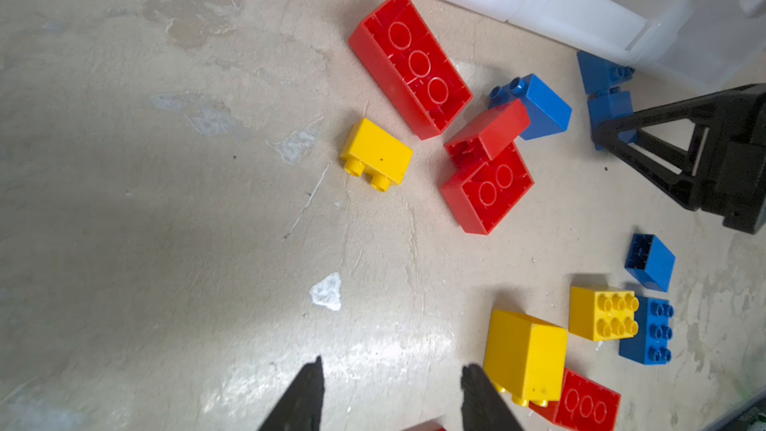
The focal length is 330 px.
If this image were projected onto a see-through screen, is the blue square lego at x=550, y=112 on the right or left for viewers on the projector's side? right
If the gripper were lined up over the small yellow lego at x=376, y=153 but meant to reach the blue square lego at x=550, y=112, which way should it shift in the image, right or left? right
